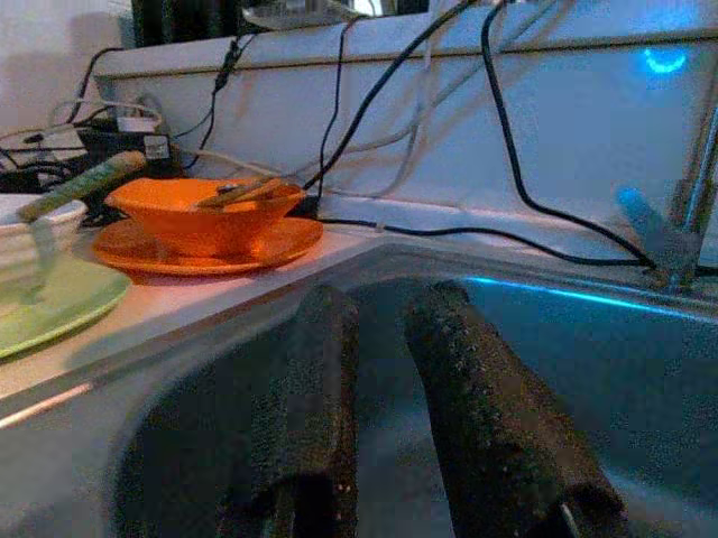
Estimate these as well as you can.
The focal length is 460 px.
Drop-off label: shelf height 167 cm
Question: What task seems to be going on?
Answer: Handling dishes by a sink

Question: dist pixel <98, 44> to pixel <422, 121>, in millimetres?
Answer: roughly 630 millimetres

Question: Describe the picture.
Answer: Two dark gripper fingers reach over a metal sink, with bowls and plates on the counter to the left and black and white cables along the wall behind.

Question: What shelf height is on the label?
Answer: The label gives a shelf height of 167 cm.

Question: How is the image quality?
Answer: The image is grainy and dim, with a blue glow on the right side.

